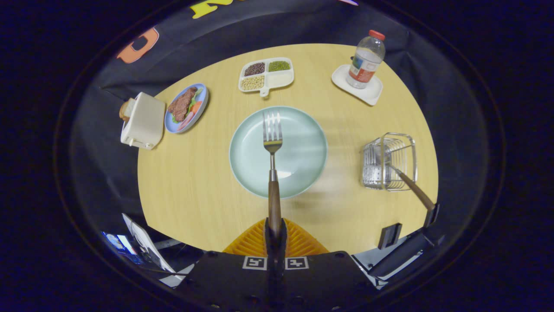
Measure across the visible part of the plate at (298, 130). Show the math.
Actual size ≈ 20.4 cm
Opposite edges: (229, 148), (326, 155)
Size in the image = √((326 − 229)² + (155 − 148)²) = 97 px
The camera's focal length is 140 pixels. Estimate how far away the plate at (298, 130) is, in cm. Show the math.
Distance from the camera = focal length × actual size / size in the image = 140 × 20.4 / 97 = 29.4 cm
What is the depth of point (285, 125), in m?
0.296
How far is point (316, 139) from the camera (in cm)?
27.6
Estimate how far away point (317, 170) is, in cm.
26.3
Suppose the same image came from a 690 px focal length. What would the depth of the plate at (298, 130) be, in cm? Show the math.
Distance from the camera = focal length × actual size / size in the image = 690 × 20.4 / 97 = 145.1 cm
